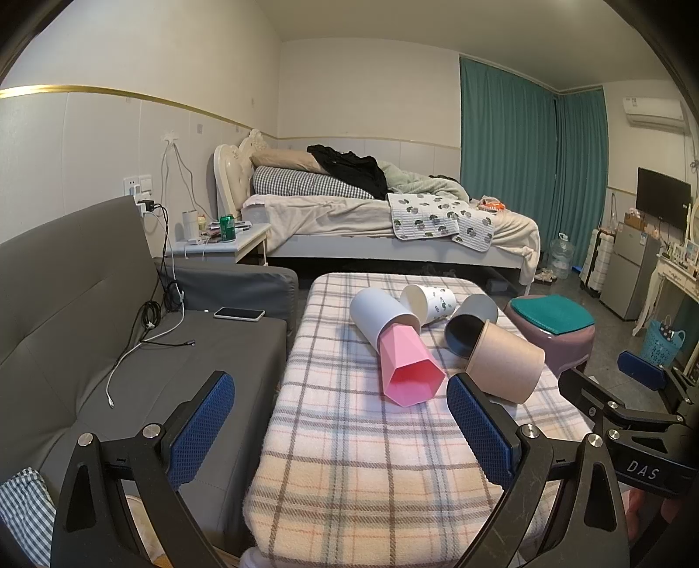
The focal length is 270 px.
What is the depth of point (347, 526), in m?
0.159
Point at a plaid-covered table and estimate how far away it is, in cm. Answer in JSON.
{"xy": [350, 459], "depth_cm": 22.2}
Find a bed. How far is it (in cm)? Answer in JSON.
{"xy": [371, 219], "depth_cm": 149.4}
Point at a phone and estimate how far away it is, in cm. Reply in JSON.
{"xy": [239, 313], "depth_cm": 84.2}
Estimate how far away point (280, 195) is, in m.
1.585
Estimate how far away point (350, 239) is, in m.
1.514
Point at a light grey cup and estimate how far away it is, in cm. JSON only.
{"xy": [380, 319], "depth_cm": 34.5}
